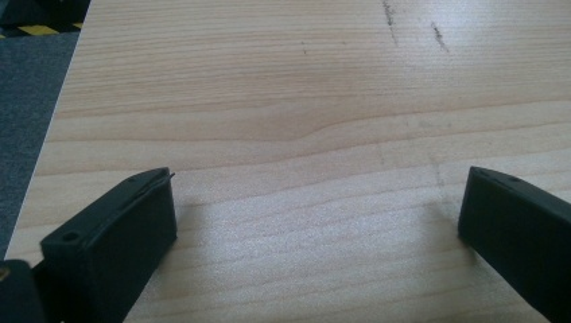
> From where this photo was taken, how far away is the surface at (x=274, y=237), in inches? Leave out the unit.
4.0
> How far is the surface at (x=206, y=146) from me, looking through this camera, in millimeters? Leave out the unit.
117
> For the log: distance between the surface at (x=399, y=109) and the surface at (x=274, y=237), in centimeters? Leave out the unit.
7.5
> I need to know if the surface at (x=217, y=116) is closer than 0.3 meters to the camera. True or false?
True.
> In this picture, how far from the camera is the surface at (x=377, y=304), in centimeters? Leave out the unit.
9.2
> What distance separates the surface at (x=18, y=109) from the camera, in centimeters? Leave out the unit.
94.7
